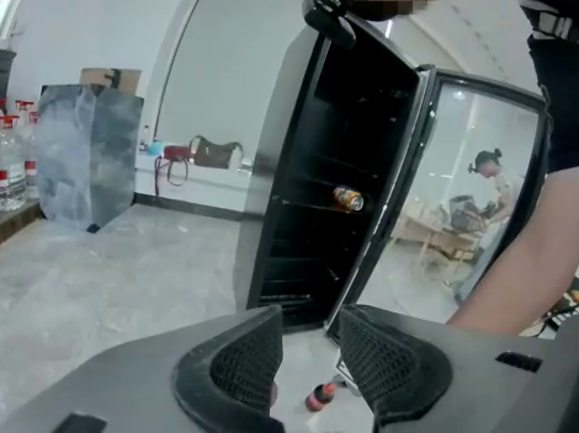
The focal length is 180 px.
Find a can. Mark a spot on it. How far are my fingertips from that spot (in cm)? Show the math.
Where the fingertips would meet: pixel (320, 299), depth: about 11.0 cm
Can: pixel (348, 198), depth: about 62.9 cm
Ahead = object depth - fingertip depth = 62.9 - 11.0 = 51.9 cm
Right of the fingertips: about 13.2 cm
Down from the fingertips: about -10.9 cm
Total distance = sqrt(ahead^2 + right^2 + down^2) = sqrt(51.9^2 + 13.2^2 + (-10.9)^2) = 54.7 cm
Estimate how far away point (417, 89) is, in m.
0.47
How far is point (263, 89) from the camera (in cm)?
133.1
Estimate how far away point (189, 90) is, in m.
1.18
